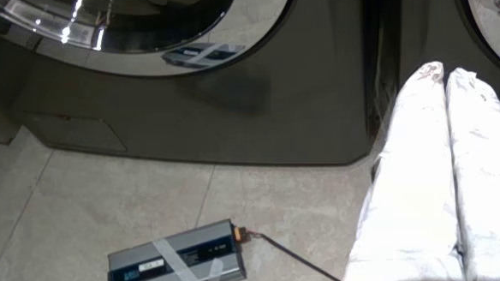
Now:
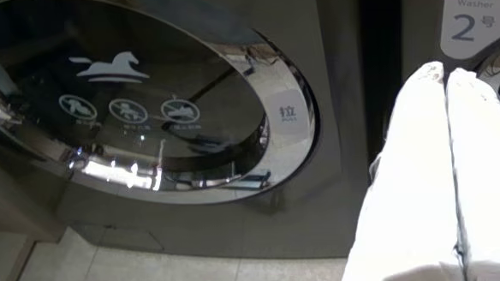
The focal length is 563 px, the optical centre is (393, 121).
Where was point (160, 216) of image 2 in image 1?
[118, 97]
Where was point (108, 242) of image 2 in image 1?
[65, 144]
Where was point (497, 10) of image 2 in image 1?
out of view
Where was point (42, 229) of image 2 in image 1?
out of view
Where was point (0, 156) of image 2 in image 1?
out of view
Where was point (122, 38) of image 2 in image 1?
out of view
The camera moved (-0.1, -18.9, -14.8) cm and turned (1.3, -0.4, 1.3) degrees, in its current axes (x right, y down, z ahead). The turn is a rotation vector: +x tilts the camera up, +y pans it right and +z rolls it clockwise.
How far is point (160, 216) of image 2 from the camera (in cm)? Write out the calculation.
Same point in image 1: (118, 97)
Lens distortion: small
Corrected for the turn = (118, 97) rotated by (-1.3, 0.4, -1.3) degrees = (123, 116)
Parallax in y = 116 − 216 = -100 px
Pixels from centre = 116 − 121 = -5 px
Depth = (focal length × move down − pixels from centre × move ahead) / parallax = (563 × (-18.9) − (-5) × (-14.8)) / (-100) = (-10640.7 − 74) / (-100) = -10714.7 / (-100) = 107.1 cm
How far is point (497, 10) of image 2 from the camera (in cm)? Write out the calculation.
Same point in image 1: out of view, so can't triangulate
Estimated depth ≈ 59.5 cm
